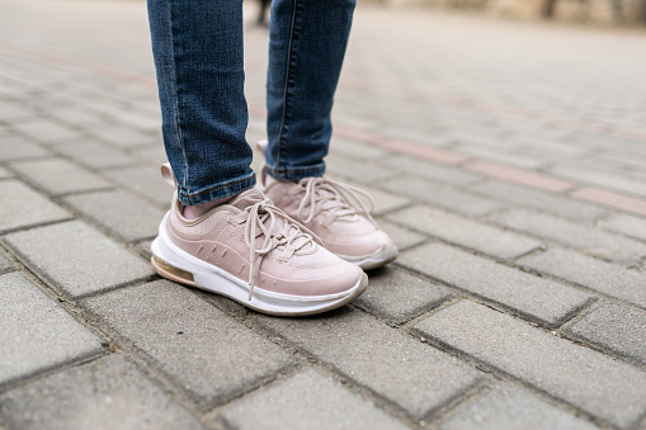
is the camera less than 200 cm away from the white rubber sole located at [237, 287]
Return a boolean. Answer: True
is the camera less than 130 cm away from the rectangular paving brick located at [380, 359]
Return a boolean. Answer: True
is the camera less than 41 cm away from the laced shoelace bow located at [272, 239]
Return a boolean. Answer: False
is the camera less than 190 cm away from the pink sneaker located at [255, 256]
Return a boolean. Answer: True
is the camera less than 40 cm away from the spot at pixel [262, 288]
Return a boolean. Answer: False
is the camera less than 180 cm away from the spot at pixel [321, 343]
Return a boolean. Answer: True
